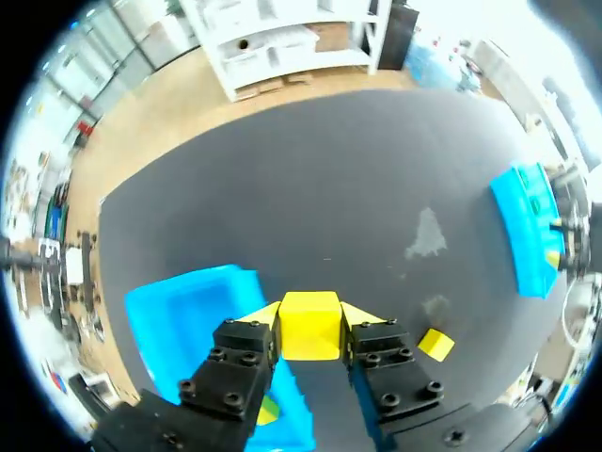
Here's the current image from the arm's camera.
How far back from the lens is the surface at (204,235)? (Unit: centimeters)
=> Roughly 22.9 cm.
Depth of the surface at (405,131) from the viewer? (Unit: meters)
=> Roughly 0.250 m.
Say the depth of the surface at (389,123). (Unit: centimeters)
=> Roughly 25.3 cm.
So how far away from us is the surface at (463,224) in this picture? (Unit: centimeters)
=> Roughly 22.2 cm.
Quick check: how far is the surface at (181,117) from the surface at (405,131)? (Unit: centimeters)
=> Roughly 169.1 cm.
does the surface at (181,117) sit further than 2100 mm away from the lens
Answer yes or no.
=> No.
